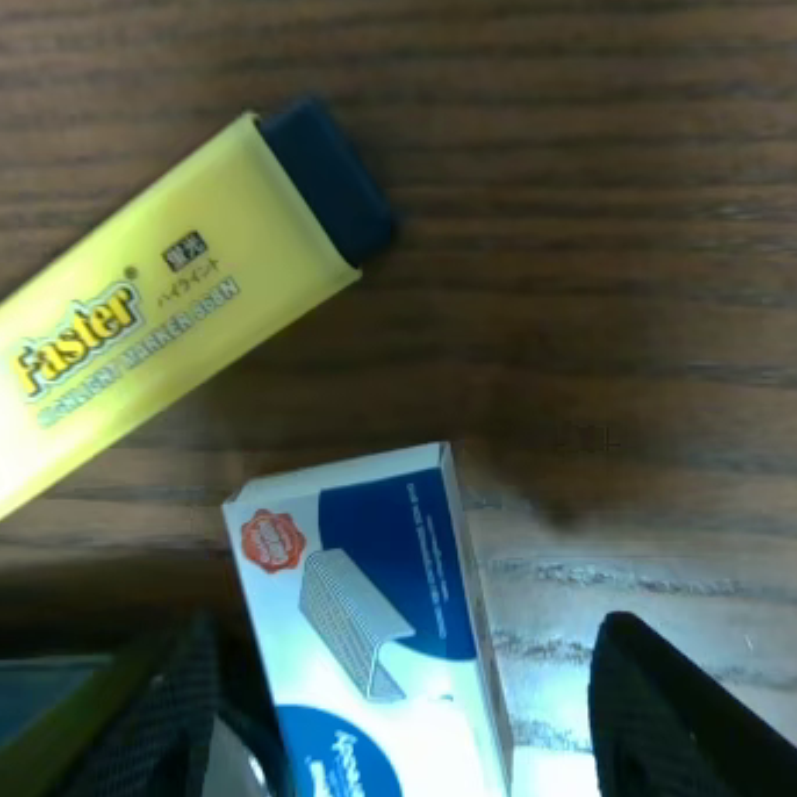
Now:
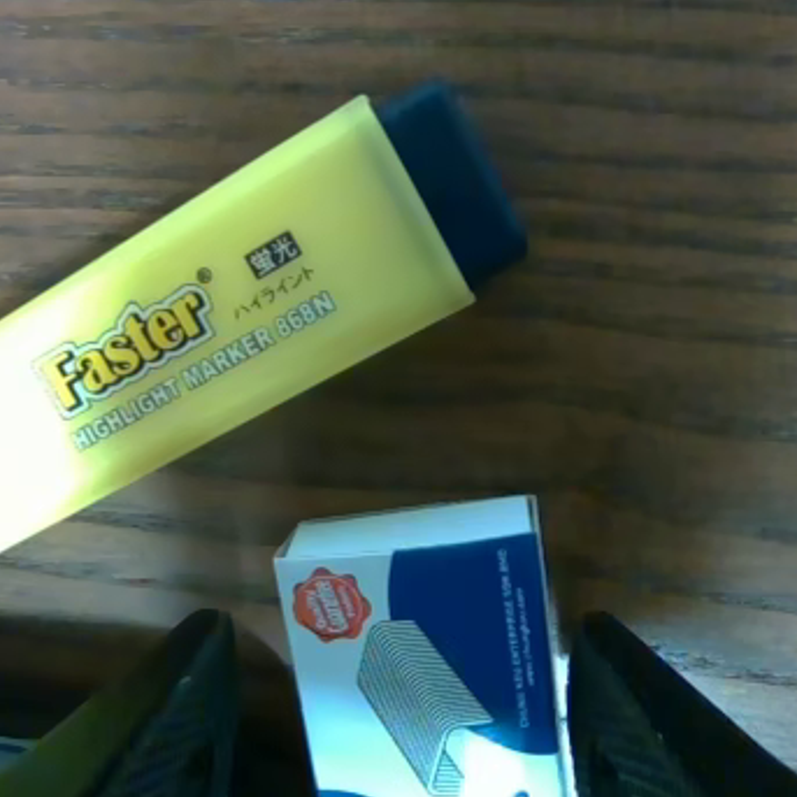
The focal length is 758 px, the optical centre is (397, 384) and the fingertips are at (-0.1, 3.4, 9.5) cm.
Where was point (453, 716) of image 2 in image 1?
[381, 631]
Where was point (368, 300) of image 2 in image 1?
[267, 282]
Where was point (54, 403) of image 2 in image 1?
[18, 390]
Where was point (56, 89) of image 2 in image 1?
[5, 131]
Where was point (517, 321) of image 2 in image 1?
[407, 291]
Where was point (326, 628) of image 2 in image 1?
[270, 561]
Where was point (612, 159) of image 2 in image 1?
[471, 146]
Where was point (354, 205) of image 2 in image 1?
[246, 205]
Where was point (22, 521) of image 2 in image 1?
[3, 496]
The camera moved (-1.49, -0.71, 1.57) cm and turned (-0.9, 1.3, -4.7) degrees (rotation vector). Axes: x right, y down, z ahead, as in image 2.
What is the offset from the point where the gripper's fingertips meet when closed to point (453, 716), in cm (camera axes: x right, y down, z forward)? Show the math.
Same point in image 1: (381, 631)
Lens distortion: small
Without the rotation = (381, 631) rotated by (0.9, -1.3, 4.7) degrees = (344, 615)
Parallax in x = 344 - 453 = -109 px
Pixels from centre = 344 - 397 = -53 px
Depth = (focal length · move right - pixels from centre · move ahead) / parallax = (758 · (-1.49) - (-53) · 1.57) / (-109) = (-1129.42 - (-83.21)) / (-109) = -1046.21 / (-109) = 9.6 cm
Right of the camera = (x - centre x) · depth / focal length = (453 - 397) · 9.6 / 758 = 0.7 cm
Down from the camera = (y - centre y) · depth / focal length = (716 - 384) · 9.6 / 758 = 4.2 cm
Offset = (right, down, depth) - fingertips = (0.7, 4.2, 9.6) - (-0.1, 3.4, 9.5) = (0.8, 0.8, 0.1) cm
Is that point where the fingertips would close? yes
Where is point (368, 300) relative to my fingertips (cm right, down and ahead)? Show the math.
Same point in image 1: (267, 282)
Lens distortion: small
Without the rotation = (267, 282) rotated by (0.9, -1.3, 4.7) degrees = (258, 258)
Parallax in x = 258 - 368 = -110 px
Pixels from centre = 258 - 397 = -139 px
Depth = (focal length · move right - pixels from centre · move ahead) / parallax = (758 · (-1.49) - (-139) · 1.57) / (-110) = (-1129.42 - (-218.23)) / (-110) = -911.19 / (-110) = 8.3 cm
Right of the camera = (x - centre x) · depth / focal length = (368 - 397) · 8.3 / 758 = -0.3 cm
Down from the camera = (y - centre y) · depth / focal length = (300 - 384) · 8.3 / 758 = -0.9 cm
Offset = (right, down, depth) - fingertips = (-0.3, -0.9, 8.3) - (-0.1, 3.4, 9.5) = (-0.2, -4.3, -1.2) cm
Is that point where the fingertips would close? no
